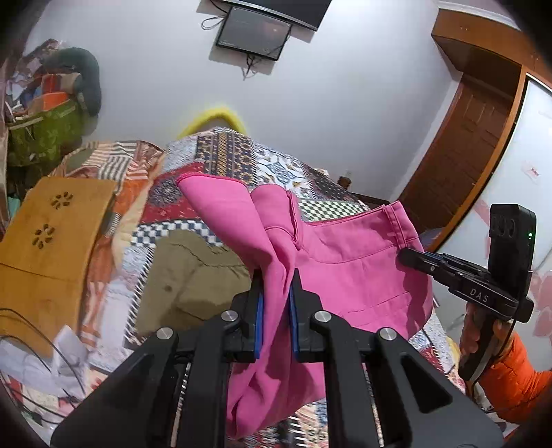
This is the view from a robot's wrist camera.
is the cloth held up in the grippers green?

no, it's pink

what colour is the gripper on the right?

black

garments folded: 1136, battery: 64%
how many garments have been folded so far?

1136 garments have been folded.

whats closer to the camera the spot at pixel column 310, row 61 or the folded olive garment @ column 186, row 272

Going with the folded olive garment @ column 186, row 272.

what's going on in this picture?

black grippers are holding up a pink cloth over a bed or table covered in patchwork-style fabric, with a wooden door in the background.

